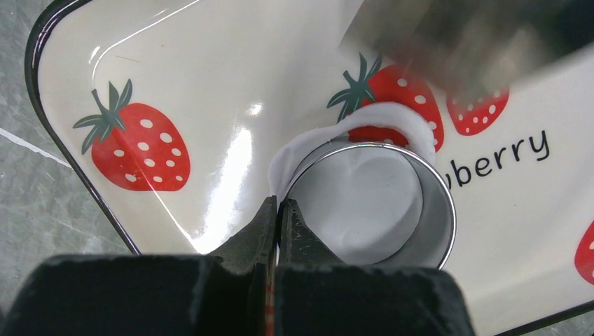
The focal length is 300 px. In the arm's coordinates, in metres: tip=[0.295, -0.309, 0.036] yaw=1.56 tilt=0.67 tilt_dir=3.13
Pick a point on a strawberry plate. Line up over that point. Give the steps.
Strawberry plate: pixel (178, 84)
Where the gripper would land: (285, 192)
Gap right in the picture: about -0.055 m
Gap up in the picture: about 0.057 m
Picture right, in the arm's axes = (cos(yaw), sin(yaw)) = (cos(1.56), sin(1.56)) = (0.011, 1.000)
Picture up, in the arm's axes = (-sin(yaw), cos(yaw)) = (-1.000, 0.011)
Move = gap right * picture right + gap up * picture up = -0.055 * (0.011, 1.000) + 0.057 * (-1.000, 0.011) = (-0.058, -0.054) m
Goal = tip + move = (0.295, -0.309) + (-0.058, -0.054) = (0.237, -0.363) m
Distance to move = sqrt((-0.058)^2 + (-0.054)^2) = 0.079 m
Lined up already (within 0.02 m)? 0.079 >= 0.02, so no
